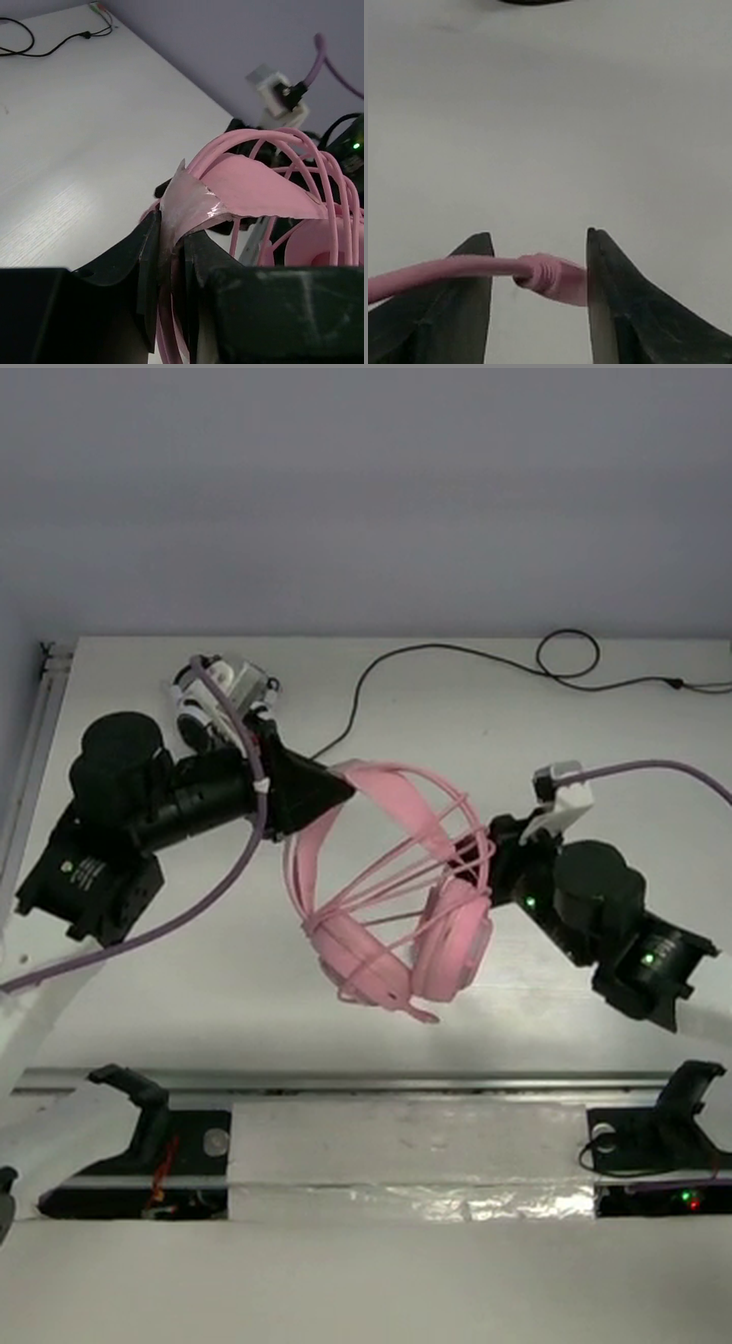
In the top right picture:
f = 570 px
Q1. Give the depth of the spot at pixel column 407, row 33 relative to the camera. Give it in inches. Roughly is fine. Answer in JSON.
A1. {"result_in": 22}

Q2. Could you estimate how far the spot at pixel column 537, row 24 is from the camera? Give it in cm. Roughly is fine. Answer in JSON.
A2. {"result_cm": 49}

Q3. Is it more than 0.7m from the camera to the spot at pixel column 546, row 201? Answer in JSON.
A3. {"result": false}

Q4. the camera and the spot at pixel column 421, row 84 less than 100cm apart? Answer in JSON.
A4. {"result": true}

